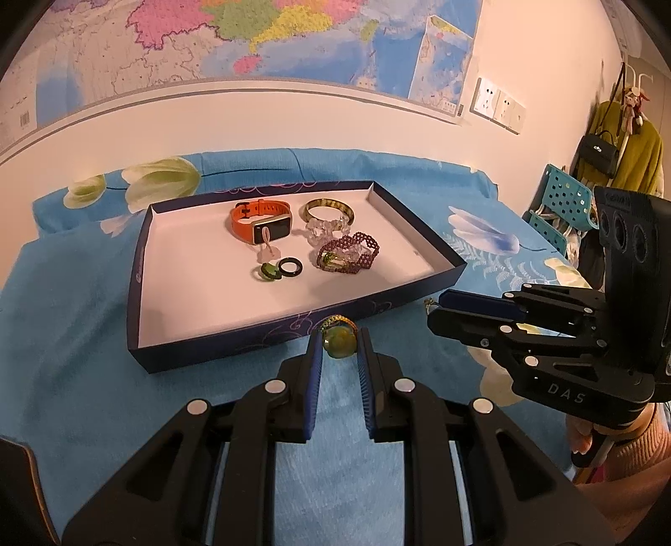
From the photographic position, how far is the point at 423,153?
0.474 metres

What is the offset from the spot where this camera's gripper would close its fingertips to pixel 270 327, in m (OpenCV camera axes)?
(-0.042, 0.001, 0.027)

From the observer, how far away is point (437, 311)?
0.145m

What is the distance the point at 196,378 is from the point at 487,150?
73.0 cm

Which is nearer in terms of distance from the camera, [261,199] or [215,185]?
[261,199]

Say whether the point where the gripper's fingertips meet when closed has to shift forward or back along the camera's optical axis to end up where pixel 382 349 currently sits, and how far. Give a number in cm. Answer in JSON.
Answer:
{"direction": "forward", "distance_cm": 6.0}

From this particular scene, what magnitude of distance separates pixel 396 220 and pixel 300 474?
11.66 inches

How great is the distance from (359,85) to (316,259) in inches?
11.87

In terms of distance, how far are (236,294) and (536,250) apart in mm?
496

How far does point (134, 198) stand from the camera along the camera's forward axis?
277 millimetres

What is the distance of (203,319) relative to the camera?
176 mm

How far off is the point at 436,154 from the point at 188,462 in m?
0.591

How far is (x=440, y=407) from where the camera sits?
0.067m

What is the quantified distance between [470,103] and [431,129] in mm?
130

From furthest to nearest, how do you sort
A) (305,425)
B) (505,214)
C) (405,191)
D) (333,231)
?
(505,214), (405,191), (333,231), (305,425)

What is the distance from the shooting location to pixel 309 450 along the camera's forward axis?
0.414 feet

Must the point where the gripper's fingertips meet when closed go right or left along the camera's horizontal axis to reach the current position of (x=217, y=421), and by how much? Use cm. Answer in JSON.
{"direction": "left", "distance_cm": 3.7}

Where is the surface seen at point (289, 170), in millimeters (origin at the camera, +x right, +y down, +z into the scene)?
(-73, -151, 363)

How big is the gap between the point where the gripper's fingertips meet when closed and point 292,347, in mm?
61

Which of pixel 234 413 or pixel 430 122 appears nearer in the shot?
pixel 234 413

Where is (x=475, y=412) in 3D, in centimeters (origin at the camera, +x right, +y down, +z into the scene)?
(4.2, 4.3, 6.2)

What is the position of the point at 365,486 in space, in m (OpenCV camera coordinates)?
(0.017, 0.127, 0.112)

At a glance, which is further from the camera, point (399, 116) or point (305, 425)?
point (399, 116)

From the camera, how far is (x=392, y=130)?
414 mm

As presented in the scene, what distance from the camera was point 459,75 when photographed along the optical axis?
14.30 inches

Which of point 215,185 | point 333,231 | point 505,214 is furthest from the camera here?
point 505,214

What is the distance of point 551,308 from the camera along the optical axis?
0.419 feet
